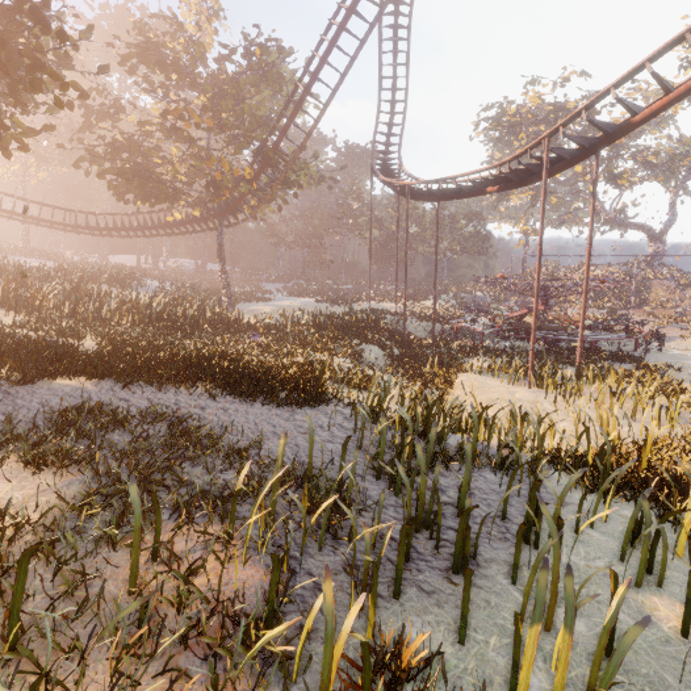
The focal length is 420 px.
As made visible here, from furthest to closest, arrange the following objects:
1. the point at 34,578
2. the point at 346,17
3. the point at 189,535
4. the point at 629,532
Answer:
1. the point at 346,17
2. the point at 629,532
3. the point at 189,535
4. the point at 34,578

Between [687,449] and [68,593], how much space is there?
12.4 meters

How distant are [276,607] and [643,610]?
3.67 m

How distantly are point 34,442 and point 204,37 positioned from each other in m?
33.0

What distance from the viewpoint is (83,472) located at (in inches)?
217

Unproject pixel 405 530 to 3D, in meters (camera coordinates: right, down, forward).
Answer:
(0.52, 1.61, 3.79)

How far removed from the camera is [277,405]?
31.5 feet

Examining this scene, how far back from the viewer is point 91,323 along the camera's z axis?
626 inches

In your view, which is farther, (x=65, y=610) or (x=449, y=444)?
(x=449, y=444)

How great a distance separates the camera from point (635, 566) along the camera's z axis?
16.7 feet

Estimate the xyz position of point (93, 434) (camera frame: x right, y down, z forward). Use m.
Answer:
(-3.73, 1.30, 6.23)

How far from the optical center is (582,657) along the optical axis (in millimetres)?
3675

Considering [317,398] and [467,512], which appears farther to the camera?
[317,398]

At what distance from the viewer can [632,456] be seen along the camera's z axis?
9406 millimetres

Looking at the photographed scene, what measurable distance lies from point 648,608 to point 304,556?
137 inches

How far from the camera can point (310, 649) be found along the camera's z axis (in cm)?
338

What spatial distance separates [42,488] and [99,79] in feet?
254

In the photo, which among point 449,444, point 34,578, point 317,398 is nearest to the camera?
point 34,578

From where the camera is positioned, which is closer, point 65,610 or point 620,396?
point 65,610

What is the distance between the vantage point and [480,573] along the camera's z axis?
460 cm

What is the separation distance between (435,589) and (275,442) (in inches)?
154

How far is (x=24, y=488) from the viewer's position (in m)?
4.95

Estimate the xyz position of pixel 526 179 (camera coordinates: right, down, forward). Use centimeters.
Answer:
(792, -734, 1824)
